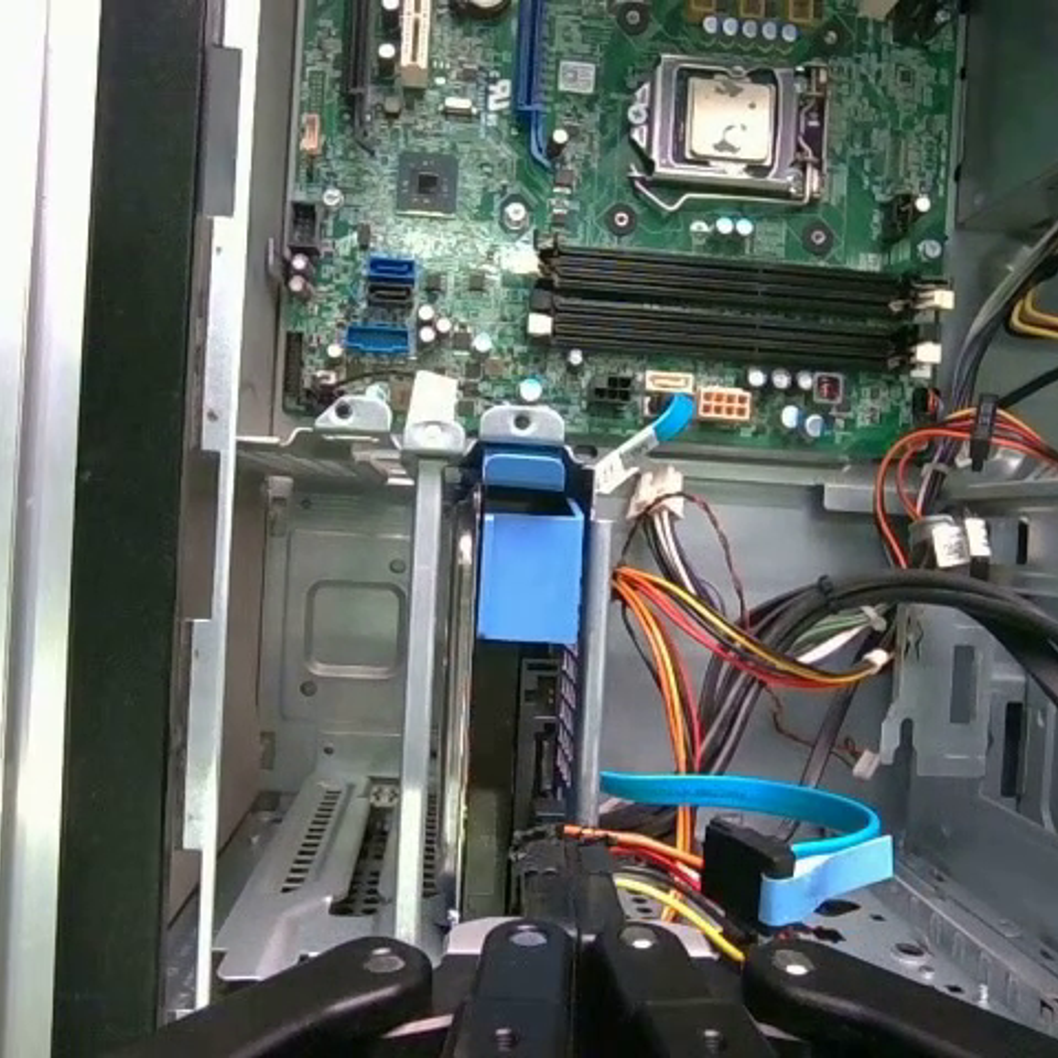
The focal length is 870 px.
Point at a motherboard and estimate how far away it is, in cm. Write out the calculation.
Position in the image: (583, 208)
Opposite edges: (289, 211), (946, 230)
Size in pixels = sqrt((946 - 289)^2 + (230 - 211)^2) = 657 px
Real size: about 24.9 cm
Depth = focal length * real size / size in pixels = 870 * 24.9 / 657 = 33.0 cm
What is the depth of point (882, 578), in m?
0.280
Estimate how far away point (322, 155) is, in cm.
31.7
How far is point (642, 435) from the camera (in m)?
0.276
